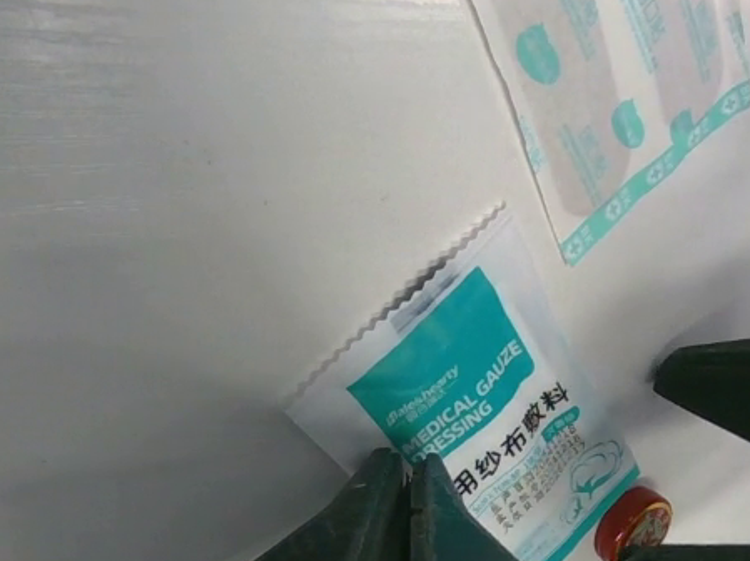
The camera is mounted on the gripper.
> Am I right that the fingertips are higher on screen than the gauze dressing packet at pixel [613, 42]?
no
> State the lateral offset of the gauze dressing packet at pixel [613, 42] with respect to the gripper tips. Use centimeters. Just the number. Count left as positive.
-4.0
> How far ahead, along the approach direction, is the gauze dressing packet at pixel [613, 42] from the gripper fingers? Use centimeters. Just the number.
6.2
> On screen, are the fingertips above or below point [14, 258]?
below
